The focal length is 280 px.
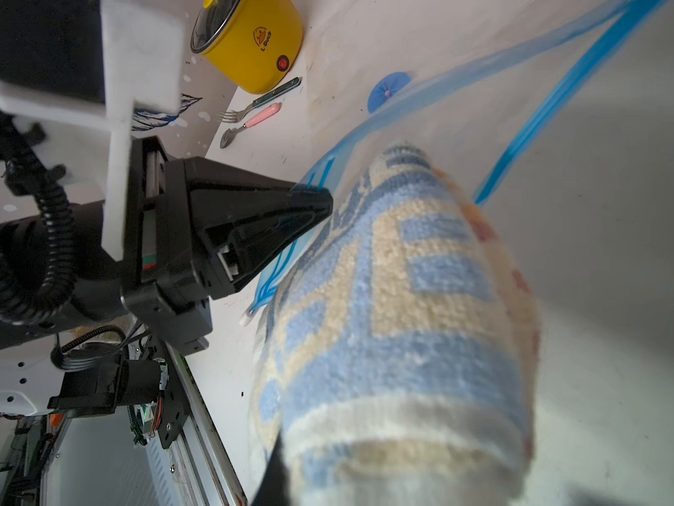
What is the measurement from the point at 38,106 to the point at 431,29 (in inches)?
14.87

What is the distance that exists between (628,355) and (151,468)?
246mm

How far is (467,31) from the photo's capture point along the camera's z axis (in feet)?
0.995

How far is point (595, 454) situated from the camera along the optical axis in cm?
18.0

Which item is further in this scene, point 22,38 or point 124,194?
point 124,194

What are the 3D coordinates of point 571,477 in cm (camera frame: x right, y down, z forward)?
(13.9, 12.6, 18.2)

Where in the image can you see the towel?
(396,306)

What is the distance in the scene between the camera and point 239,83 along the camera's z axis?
500 millimetres

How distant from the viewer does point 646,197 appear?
195 millimetres

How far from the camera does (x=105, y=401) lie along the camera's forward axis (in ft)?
1.192

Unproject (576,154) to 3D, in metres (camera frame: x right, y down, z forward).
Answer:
(0.175, -0.068, 0.222)

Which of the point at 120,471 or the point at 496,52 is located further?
the point at 120,471

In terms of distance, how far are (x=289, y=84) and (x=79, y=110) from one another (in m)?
0.455

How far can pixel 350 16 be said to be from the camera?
1.403ft

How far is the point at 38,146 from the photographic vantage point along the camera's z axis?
3.52 inches

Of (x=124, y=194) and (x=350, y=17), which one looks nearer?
(x=124, y=194)

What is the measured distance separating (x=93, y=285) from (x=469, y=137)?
300mm

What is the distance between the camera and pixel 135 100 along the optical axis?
82 mm
